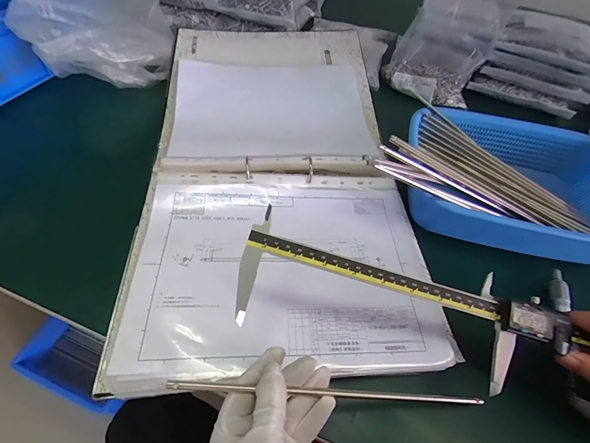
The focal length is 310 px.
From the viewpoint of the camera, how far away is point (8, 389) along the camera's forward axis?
86.4 centimetres

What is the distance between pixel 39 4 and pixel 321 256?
1.774 ft

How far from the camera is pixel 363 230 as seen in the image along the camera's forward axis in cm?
37.5

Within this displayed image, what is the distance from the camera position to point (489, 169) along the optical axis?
1.447ft

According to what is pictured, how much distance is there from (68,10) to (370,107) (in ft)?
1.603

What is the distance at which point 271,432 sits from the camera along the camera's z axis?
0.206 meters

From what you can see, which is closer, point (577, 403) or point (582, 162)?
point (577, 403)

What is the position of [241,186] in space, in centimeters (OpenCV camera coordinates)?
(-6.7, -4.4, 38.8)

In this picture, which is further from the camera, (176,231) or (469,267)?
(469,267)

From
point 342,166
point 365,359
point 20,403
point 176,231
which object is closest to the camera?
point 365,359

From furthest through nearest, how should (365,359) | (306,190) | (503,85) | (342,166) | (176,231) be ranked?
(503,85) → (342,166) → (306,190) → (176,231) → (365,359)

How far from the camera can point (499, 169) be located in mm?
445

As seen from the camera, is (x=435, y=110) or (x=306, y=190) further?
(x=435, y=110)

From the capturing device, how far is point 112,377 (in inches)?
10.33

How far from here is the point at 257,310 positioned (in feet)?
1.003

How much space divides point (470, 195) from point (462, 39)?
0.339 meters

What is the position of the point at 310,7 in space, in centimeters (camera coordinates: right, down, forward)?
(3.5, -49.1, 71.9)

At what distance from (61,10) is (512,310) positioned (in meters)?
0.685

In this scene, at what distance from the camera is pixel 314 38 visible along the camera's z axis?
1.938 ft

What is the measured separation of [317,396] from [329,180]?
0.828ft

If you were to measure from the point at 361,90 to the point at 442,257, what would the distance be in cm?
31.0

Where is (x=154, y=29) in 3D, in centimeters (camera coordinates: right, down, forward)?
(-24.8, -33.8, 55.3)

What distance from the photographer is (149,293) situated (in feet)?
1.002
